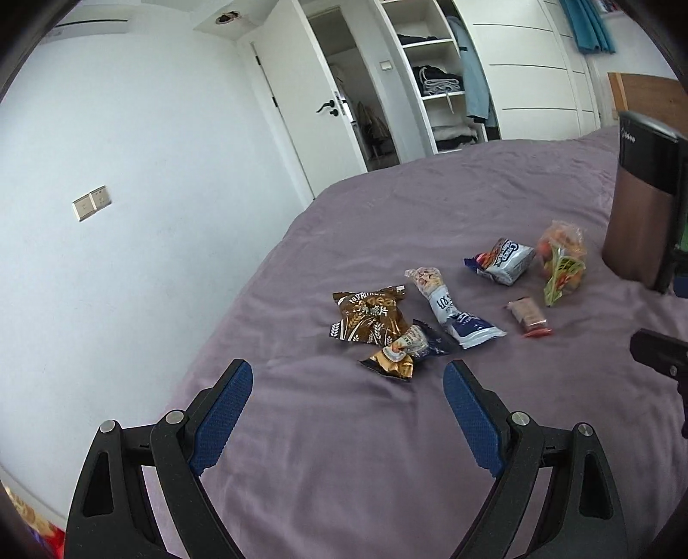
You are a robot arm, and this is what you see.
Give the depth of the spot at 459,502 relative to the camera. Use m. 0.115
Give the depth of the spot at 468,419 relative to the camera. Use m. 0.080
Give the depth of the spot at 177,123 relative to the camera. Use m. 0.933
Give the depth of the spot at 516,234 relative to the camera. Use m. 0.336
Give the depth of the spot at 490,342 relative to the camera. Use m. 0.212
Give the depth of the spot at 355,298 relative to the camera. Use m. 0.296
